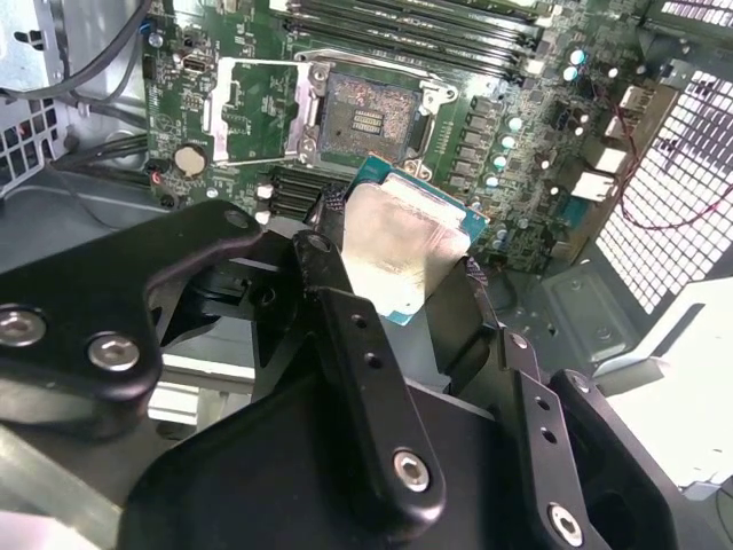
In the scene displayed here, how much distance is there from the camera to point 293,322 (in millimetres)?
97

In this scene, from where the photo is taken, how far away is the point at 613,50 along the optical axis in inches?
10.53

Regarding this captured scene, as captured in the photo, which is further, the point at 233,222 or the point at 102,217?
the point at 102,217

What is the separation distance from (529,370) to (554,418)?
18mm

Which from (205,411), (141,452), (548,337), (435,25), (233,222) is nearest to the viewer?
(141,452)

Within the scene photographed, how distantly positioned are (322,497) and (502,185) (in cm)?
29.3

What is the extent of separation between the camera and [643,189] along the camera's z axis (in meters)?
0.264

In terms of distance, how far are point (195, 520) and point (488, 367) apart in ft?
0.257

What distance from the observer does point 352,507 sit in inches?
2.41

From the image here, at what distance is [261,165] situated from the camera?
0.315 metres

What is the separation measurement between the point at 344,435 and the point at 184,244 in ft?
0.155

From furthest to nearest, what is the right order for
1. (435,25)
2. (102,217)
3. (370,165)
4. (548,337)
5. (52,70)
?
(102,217) → (548,337) → (435,25) → (52,70) → (370,165)

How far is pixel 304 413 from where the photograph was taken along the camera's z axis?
0.072m

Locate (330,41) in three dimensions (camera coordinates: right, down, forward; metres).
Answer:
(-0.020, -0.137, 0.268)

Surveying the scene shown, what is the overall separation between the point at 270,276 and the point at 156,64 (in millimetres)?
242

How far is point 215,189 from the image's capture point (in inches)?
12.83

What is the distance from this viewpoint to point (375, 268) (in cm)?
15.1

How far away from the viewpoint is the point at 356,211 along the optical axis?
139 millimetres

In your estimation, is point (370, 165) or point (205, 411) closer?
point (370, 165)

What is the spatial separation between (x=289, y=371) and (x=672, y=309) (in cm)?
20.1

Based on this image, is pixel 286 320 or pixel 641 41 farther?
pixel 641 41

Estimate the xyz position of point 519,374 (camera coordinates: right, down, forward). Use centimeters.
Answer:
(3.4, 2.2, 10.0)

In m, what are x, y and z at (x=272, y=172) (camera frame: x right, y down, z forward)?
(-0.063, -0.069, 0.310)
